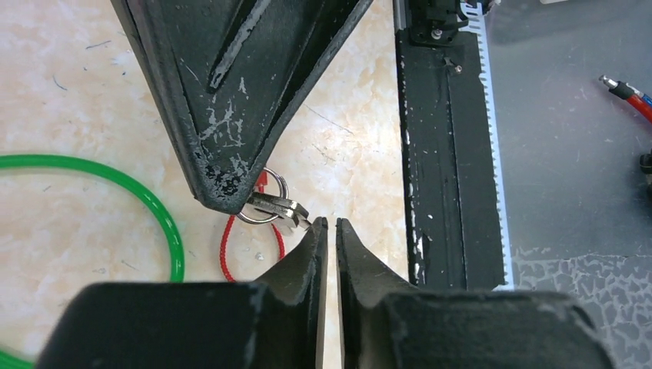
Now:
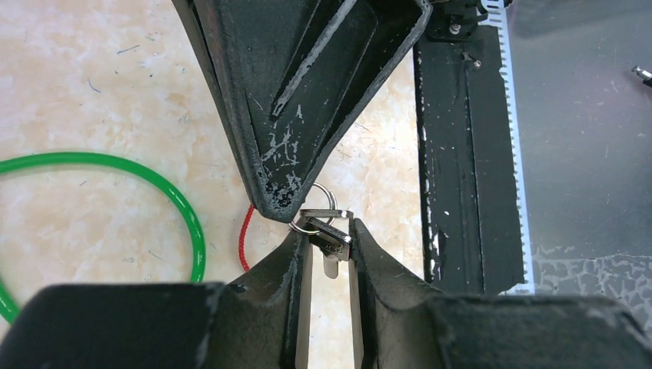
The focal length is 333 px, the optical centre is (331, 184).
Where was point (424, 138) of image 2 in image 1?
[407, 142]
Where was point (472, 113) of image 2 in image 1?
[454, 117]
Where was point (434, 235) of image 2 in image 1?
[419, 239]
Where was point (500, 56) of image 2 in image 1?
[480, 62]
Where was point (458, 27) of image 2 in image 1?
[440, 32]
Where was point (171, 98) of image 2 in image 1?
[145, 97]
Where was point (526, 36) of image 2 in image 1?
[503, 43]
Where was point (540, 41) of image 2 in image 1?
[516, 48]
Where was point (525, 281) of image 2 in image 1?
[505, 283]
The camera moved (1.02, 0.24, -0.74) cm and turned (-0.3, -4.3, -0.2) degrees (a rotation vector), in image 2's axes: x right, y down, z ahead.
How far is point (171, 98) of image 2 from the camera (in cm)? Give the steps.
Same point in image 1: (145, 97)
Lens distortion: small
Without the rotation = (145, 97) rotated by (0.3, 4.3, 0.2) degrees = (177, 98)
Shift in x = 177 − 171 = 6 px, too small to triangulate
Depth ≈ 36.0 cm
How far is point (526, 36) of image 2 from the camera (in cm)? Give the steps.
Same point in image 1: (503, 43)
Lens distortion: small
Without the rotation = (503, 43) rotated by (0.3, 4.3, 0.2) degrees = (537, 35)
Shift in x = 537 − 526 = 11 px
Pixels from centre = 537 − 331 = 206 px
Depth = (focal length × move right − pixels from centre × move ahead) / shift = (333 × 1.02 − 206 × (-0.74)) / 11 = (339.66 − (-152.44)) / 11 = 492.1 / 11 = 44.7 cm
